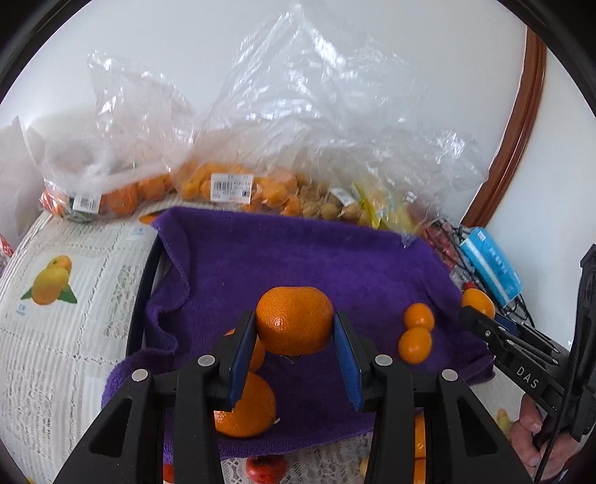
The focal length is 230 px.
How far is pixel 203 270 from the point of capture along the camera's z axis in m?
0.199

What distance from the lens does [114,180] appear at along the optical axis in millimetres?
163

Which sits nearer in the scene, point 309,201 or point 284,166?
point 284,166

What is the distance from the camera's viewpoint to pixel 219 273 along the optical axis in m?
0.203

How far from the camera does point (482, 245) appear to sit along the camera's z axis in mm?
318

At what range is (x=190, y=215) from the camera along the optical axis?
20.6cm

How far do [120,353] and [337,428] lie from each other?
0.157 meters

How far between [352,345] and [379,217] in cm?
25.8

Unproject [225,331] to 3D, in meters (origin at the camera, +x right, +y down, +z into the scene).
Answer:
(-0.053, 0.056, 0.163)

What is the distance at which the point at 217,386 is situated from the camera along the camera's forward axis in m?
0.067

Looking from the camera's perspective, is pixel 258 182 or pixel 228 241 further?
pixel 258 182

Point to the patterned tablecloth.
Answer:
(66, 335)

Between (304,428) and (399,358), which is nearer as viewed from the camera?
(304,428)

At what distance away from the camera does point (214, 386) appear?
6.7cm

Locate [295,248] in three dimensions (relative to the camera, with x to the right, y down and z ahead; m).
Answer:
(0.002, -0.011, 0.254)

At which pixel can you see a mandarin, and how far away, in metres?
[294, 320], 0.107 metres

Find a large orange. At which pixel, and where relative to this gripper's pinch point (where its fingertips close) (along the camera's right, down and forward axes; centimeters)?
(245, 410), offset (-2.4, 4.1, -3.6)

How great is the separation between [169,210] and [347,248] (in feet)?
0.678

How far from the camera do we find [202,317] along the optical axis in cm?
16.6

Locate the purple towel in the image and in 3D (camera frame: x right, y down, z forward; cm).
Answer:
[298,257], at (0.4, -0.1, 24.8)

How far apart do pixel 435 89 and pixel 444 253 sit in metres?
0.331
